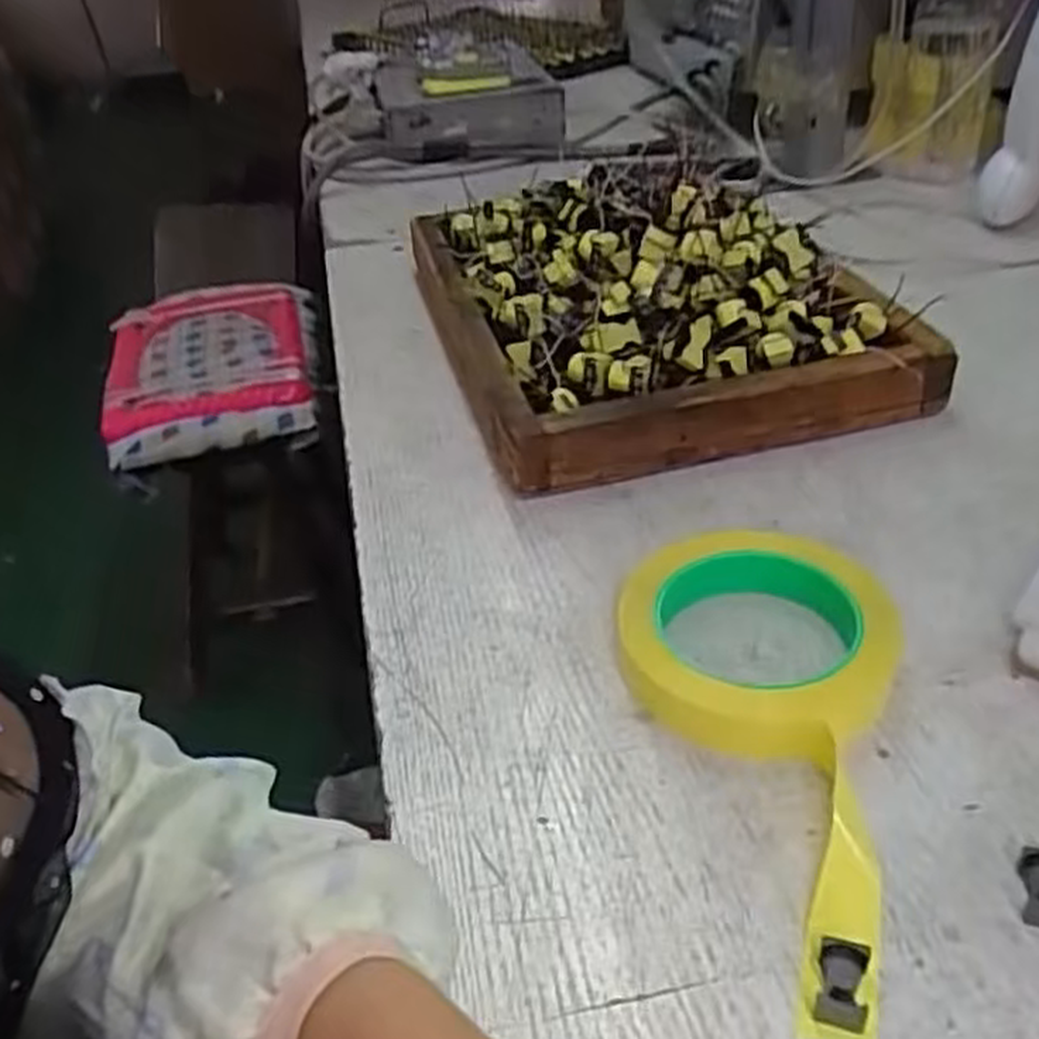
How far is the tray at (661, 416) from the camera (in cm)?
60.5
